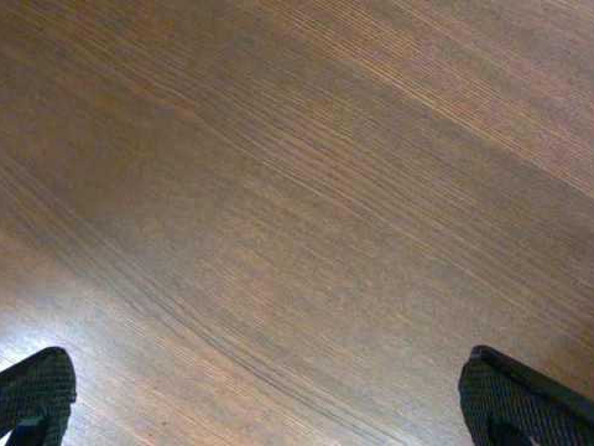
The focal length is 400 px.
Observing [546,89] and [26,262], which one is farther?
[26,262]

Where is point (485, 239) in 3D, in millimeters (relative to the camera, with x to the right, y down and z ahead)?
(154, 14, 337)

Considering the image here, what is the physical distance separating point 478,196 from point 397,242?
0.245 ft

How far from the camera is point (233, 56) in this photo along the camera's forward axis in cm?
34.4

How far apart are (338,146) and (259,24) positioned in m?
0.125

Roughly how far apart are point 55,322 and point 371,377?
0.290 metres

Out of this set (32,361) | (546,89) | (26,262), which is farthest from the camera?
(26,262)

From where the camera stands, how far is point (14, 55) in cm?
35.3

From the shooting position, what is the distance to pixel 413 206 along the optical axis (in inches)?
13.36

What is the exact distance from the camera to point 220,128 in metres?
0.345

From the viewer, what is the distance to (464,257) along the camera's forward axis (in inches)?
13.32

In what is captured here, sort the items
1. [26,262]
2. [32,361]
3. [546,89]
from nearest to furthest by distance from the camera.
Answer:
[32,361]
[546,89]
[26,262]

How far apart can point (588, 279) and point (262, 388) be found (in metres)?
0.283

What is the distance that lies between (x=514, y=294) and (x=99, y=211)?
14.27 inches

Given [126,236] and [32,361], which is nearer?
[32,361]

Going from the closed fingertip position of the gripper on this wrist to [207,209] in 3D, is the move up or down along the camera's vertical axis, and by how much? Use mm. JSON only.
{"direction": "up", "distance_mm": 45}

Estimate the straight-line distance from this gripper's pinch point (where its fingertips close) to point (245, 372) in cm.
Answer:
27.5

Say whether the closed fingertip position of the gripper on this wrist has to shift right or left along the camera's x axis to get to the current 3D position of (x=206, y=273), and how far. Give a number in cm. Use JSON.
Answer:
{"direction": "left", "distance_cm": 7.4}

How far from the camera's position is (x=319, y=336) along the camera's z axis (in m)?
0.345

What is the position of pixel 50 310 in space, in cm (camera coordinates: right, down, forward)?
(-22.8, 8.1, 35.7)

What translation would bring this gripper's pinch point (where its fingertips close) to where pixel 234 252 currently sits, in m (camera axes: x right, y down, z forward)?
(-0.048, -0.009, 0.252)

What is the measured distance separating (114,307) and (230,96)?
0.215 metres

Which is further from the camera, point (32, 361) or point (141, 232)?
point (141, 232)

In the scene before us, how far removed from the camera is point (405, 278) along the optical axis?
0.341 metres

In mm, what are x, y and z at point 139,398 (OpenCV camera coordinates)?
(-143, 159, 354)

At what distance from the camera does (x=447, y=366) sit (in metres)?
0.341

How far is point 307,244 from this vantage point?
34.4 cm
